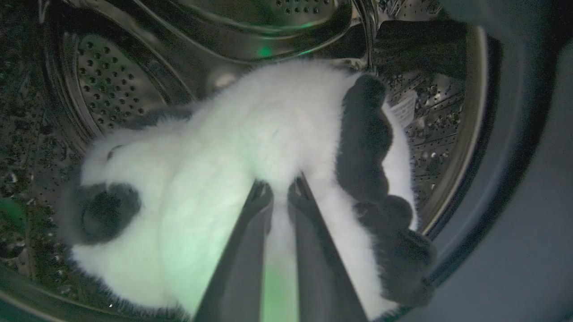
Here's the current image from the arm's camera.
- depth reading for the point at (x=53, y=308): 14.0 centimetres
